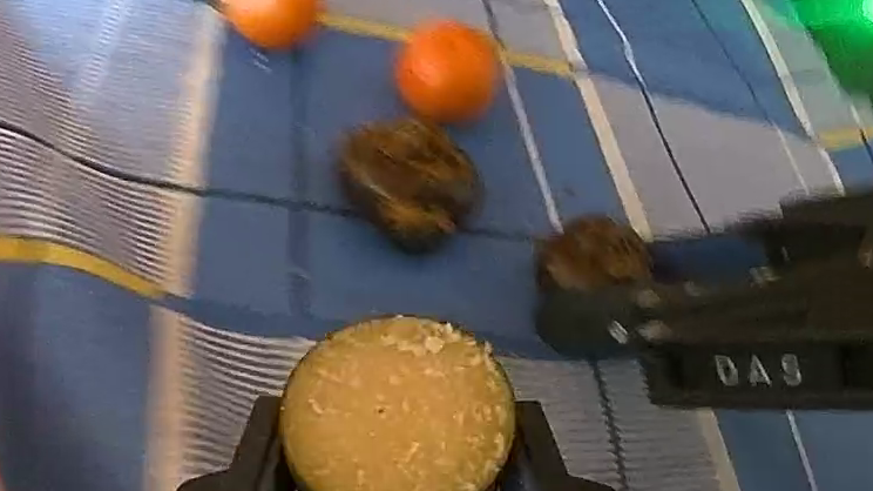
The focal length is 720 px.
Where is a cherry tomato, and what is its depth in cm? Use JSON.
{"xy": [448, 65], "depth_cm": 25.8}
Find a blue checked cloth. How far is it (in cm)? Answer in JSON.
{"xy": [142, 240], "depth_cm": 19.9}
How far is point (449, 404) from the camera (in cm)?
10.7
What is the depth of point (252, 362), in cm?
18.8
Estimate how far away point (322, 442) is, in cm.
10.1
